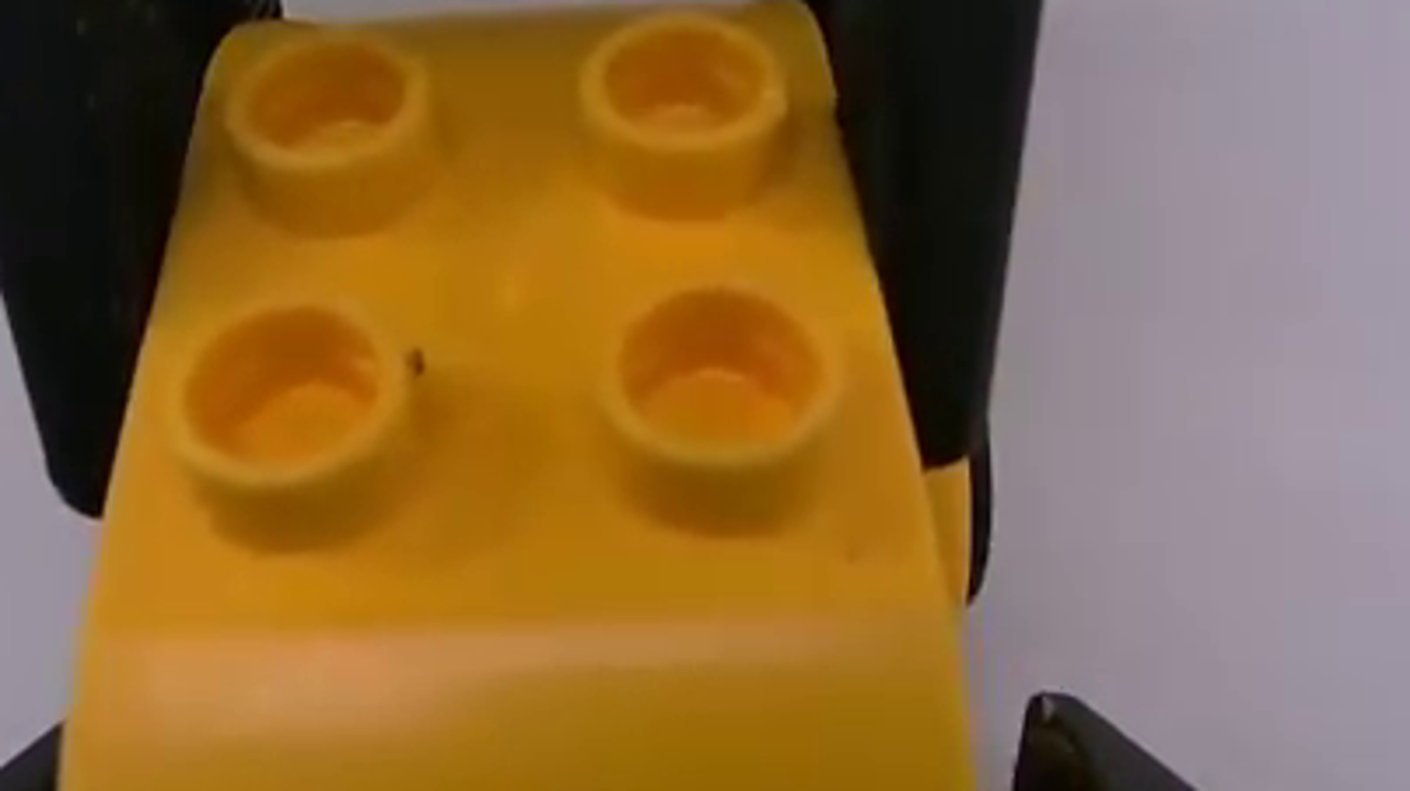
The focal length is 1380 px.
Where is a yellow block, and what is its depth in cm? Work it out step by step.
Position in the image: (523, 736)
Edges: (103, 551), (946, 551)
Span in pixels = 946 - 103 = 843 px
Physical span ~ 3.5 cm
Depth = focal length * physical span / span in pixels = 1380 * 3.5 / 843 = 5.7 cm
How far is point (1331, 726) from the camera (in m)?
0.105
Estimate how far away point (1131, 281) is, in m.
0.134
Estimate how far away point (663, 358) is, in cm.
6.1
